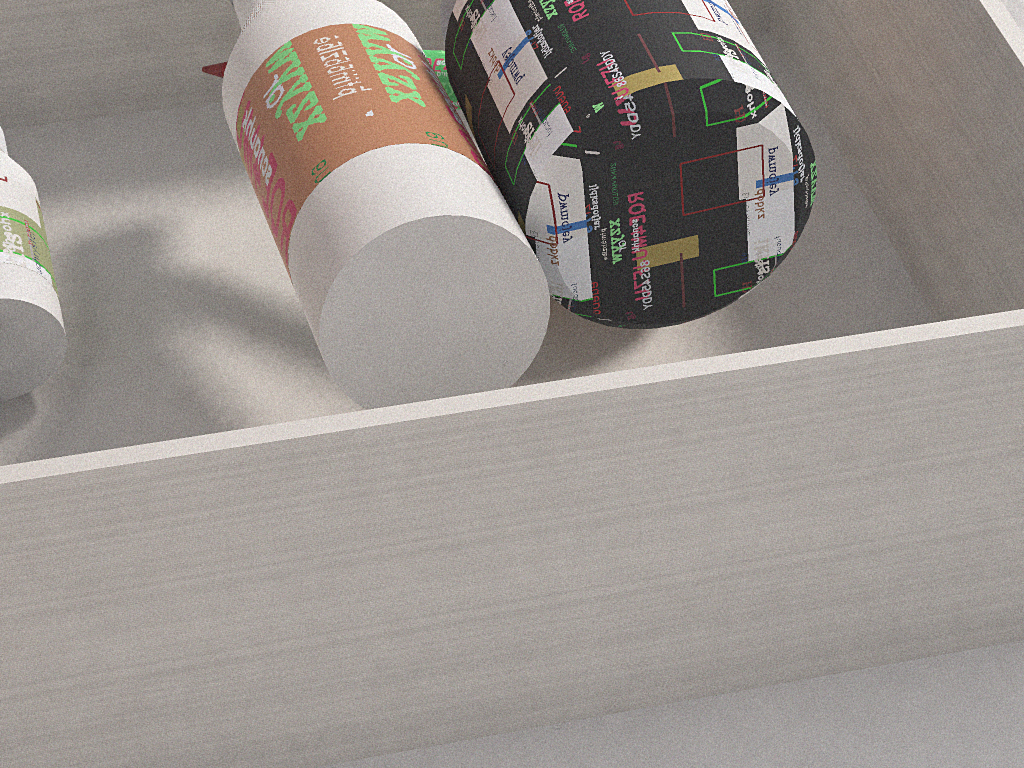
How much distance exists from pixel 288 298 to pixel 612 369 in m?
0.10

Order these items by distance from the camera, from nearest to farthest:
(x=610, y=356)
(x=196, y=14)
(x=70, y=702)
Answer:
1. (x=70, y=702)
2. (x=610, y=356)
3. (x=196, y=14)

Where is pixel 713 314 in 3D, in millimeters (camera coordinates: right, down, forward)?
(63, -22, 949)

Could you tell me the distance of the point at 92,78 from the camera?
1.00 metres

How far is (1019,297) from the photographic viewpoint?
88.1cm

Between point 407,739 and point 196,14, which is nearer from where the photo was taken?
point 407,739

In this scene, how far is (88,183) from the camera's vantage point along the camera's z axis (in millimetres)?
988

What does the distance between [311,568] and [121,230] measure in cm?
24.4

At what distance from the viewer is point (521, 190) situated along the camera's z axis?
2.569 feet

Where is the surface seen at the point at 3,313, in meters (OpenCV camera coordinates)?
(-0.148, -0.020, 0.881)

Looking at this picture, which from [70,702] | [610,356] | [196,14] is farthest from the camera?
[196,14]

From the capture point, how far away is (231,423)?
90.4 centimetres

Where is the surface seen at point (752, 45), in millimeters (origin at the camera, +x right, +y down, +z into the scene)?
(64, -90, 807)

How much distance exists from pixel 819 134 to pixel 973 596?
0.777 ft

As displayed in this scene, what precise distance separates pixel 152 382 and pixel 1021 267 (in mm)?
261

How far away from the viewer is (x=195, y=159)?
99.9 centimetres

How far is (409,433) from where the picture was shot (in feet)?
2.42

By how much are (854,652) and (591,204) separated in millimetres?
153

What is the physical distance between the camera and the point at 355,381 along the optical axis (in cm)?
76.8

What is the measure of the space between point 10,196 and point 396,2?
16.9 centimetres

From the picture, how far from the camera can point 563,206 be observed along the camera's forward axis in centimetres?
77.3
